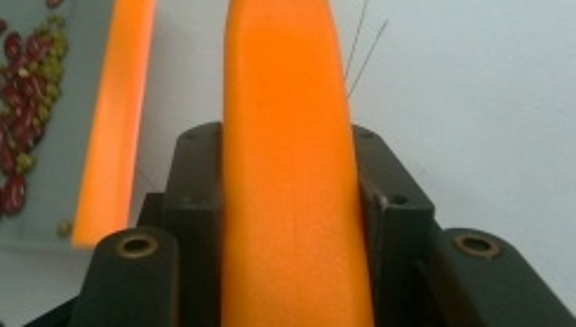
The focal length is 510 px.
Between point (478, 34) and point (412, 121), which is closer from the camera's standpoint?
point (412, 121)

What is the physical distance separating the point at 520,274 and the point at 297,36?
55 mm

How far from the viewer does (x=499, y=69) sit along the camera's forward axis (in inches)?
10.03

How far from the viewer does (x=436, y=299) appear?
0.075m

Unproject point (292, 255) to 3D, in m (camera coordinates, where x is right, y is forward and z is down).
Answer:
(0.000, 0.079, 0.014)

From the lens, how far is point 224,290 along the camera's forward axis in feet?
0.259

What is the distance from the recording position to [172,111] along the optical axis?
247 mm

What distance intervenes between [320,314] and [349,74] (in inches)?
7.61

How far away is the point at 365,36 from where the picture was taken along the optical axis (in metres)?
0.269

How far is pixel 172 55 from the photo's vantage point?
26.7 cm

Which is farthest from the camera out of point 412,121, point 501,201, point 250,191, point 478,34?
point 478,34

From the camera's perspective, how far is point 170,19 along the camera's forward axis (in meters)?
0.281

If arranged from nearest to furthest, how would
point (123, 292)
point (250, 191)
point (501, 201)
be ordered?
point (123, 292) < point (250, 191) < point (501, 201)

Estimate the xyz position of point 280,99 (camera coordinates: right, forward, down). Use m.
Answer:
(-0.001, 0.091, -0.011)

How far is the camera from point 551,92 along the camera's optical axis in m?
0.246

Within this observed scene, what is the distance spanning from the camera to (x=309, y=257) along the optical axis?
7.9 centimetres

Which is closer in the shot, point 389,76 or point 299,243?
point 299,243

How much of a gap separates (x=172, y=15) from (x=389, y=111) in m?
0.134

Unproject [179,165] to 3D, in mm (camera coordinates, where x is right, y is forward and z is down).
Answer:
(-19, 89, 0)

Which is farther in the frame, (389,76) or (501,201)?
(389,76)

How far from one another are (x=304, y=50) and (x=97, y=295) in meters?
0.058
